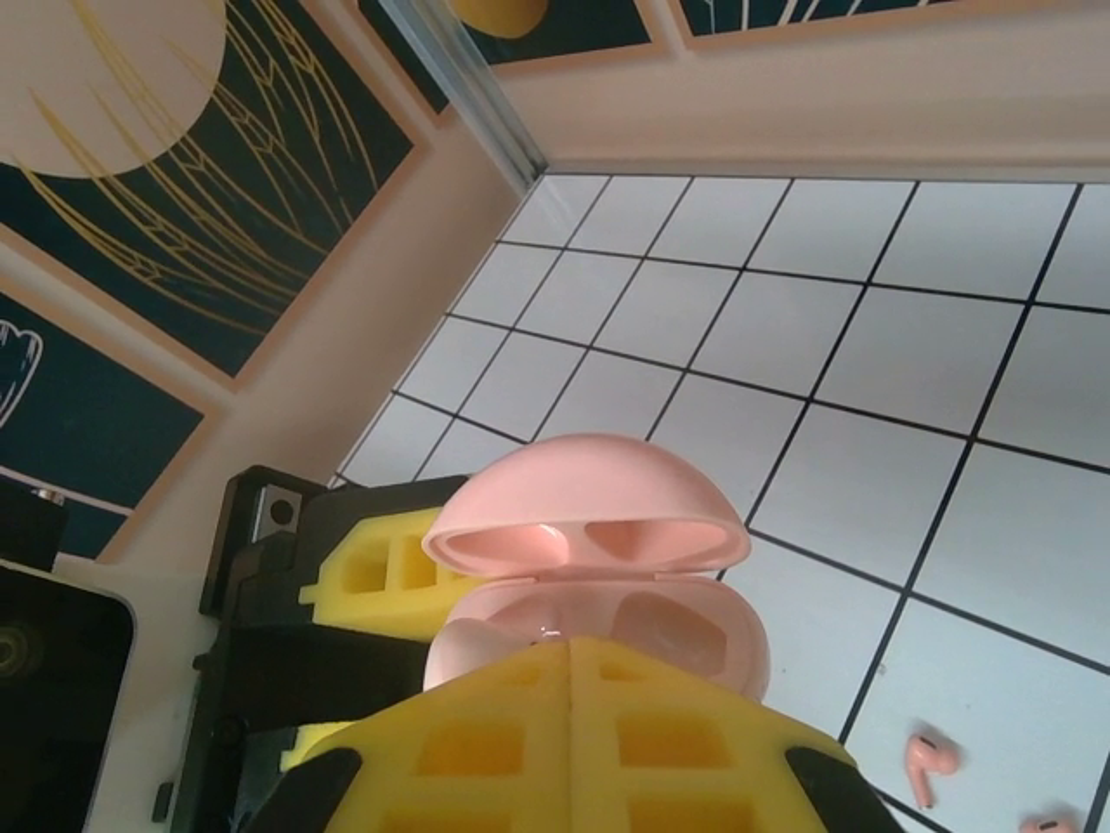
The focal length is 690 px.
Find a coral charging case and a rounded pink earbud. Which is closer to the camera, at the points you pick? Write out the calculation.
Coral charging case: at (587, 530), depth: about 9.8 cm
Rounded pink earbud: at (930, 755), depth: about 32.3 cm
Depths: 9.8 < 32.3
Closer: coral charging case
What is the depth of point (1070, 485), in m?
0.358
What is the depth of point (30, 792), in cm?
9.8
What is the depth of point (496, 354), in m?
0.651
